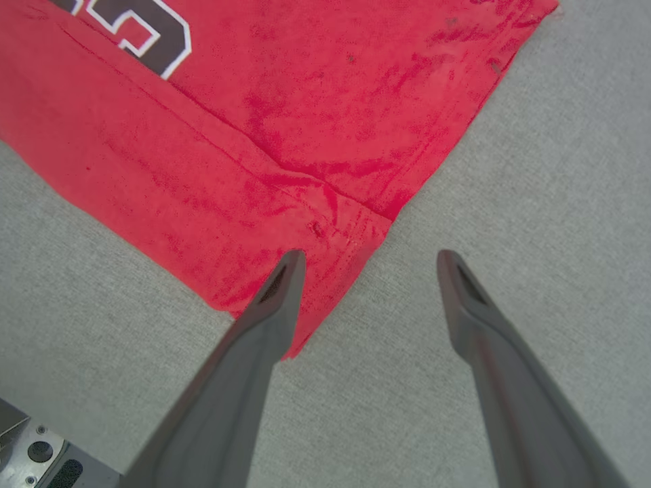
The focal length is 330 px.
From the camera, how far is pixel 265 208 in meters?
0.18

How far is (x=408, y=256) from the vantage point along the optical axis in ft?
0.61

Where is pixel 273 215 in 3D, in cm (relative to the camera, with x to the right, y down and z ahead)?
(-2.7, -1.6, 18.2)

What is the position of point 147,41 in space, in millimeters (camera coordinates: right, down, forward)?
(-92, -105, 179)

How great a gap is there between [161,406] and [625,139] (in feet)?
1.09

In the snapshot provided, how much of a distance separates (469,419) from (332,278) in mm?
122

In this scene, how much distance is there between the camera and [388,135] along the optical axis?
181mm

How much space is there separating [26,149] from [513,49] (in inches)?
10.80

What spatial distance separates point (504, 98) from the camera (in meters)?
0.19

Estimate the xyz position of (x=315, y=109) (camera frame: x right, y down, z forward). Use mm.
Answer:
(-5, -73, 180)

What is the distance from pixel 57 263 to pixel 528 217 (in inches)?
10.46

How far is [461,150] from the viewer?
0.607 feet

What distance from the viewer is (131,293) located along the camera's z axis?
0.619ft

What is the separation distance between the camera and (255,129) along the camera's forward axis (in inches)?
7.09

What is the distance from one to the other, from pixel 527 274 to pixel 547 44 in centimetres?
14.6

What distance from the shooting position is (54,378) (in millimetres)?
203

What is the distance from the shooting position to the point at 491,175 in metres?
0.19
